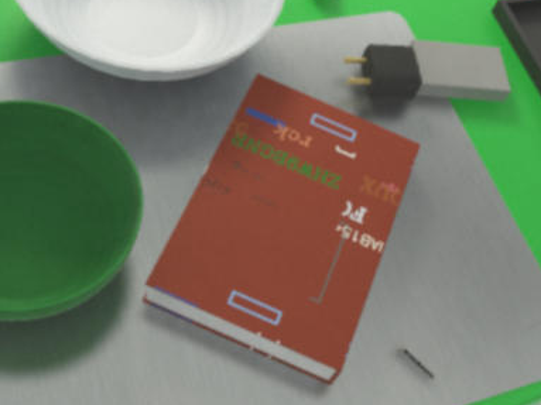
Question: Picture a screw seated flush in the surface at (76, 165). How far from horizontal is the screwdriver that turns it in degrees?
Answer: 40

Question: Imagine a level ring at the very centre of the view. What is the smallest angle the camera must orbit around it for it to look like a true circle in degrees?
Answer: 33

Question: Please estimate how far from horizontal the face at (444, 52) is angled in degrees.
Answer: 0

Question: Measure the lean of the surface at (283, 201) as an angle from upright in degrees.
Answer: 90

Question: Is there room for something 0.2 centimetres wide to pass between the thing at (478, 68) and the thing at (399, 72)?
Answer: yes

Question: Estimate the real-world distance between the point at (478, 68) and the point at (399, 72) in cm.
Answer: 7.3

